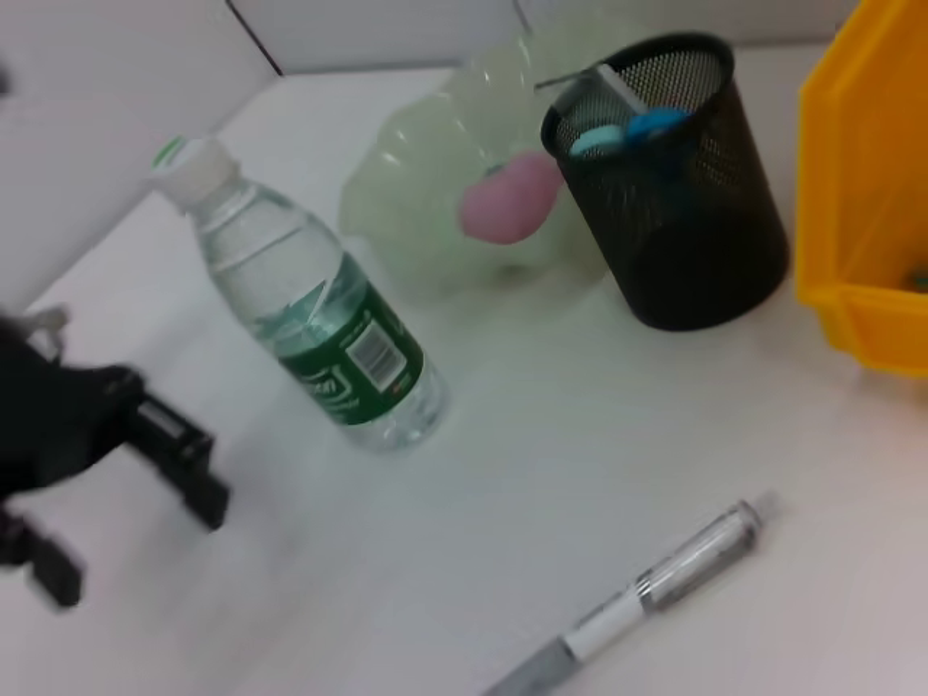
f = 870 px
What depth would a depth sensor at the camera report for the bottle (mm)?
Estimated at 387 millimetres.
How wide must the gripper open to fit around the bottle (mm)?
Around 56 millimetres, I'd say.
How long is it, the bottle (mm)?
Looks like 183 millimetres.
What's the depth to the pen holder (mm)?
That's 361 millimetres.
